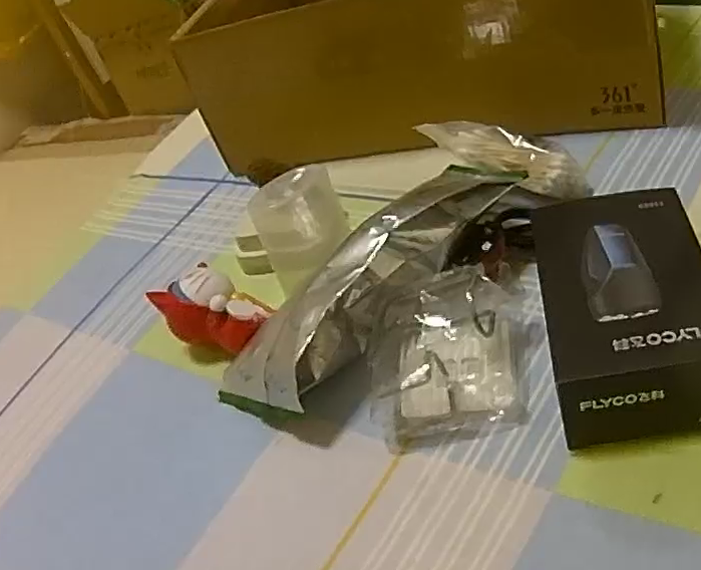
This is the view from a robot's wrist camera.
I want to know how far the black box at pixel (633, 315) is from the camera. No need to be exact.
30 cm
I want to know how far the cardboard box at pixel (425, 39) is from the camera. No need to be exact.
47 cm
I want to know how far the spot at pixel (423, 557) is from the camera. No need to be exact.
31 cm
I want to know how far the spot at pixel (549, 564) is from the camera. No need to be exact.
28 cm
I want to know how far the spot at pixel (490, 565) is from the camera. No need to be exact.
29 cm
I want to know how far the spot at pixel (444, 399) is from the camera. No need to be exact.
35 cm
Distance of the spot at pixel (565, 236) from the lens? No need to be exact.
36 cm
The spot at pixel (465, 191) — depth? No need to be exact.
40 cm
